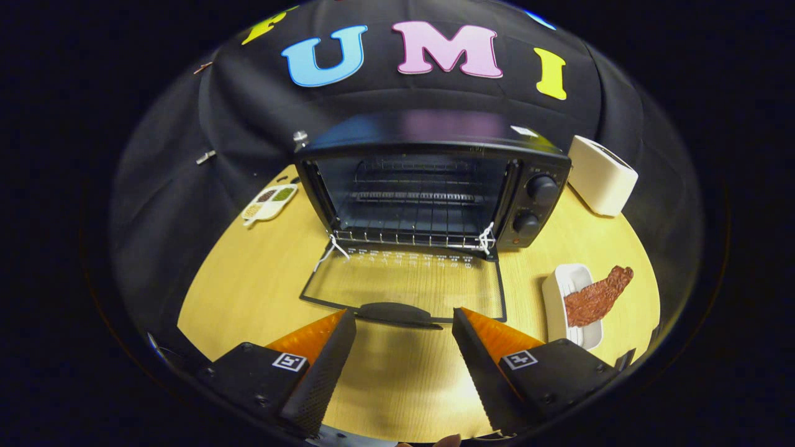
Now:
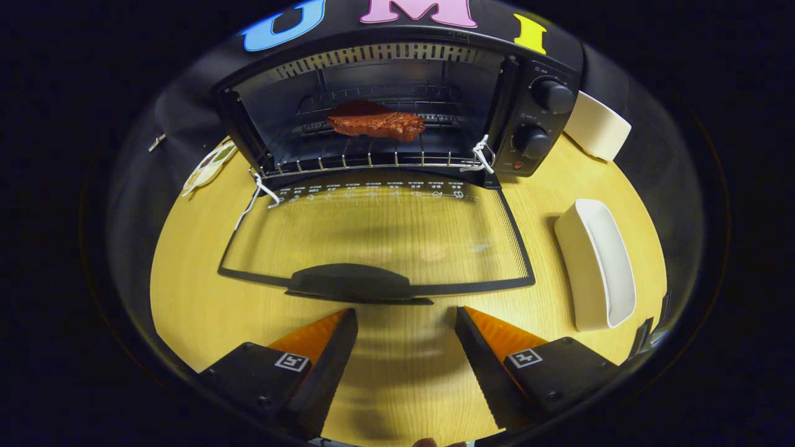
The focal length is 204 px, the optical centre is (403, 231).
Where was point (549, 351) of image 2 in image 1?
on the gripper
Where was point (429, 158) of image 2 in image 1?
[451, 238]
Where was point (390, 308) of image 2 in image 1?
[413, 331]
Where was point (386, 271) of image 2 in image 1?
[416, 308]
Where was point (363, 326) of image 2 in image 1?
[396, 343]
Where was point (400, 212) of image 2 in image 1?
[429, 272]
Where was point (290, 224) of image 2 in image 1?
[352, 272]
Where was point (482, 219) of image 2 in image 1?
[483, 281]
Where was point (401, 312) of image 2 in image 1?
[421, 335]
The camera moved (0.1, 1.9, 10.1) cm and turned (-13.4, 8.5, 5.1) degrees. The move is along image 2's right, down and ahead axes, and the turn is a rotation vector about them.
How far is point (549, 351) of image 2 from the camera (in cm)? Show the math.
Match in image 1: it moves with the camera, so can't triangulate
Depth ≈ 6.0 cm
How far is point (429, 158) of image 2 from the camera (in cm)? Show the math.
Match in image 1: (451, 238)
Lens distortion: too large to triangulate
Depth ≈ 19.7 cm
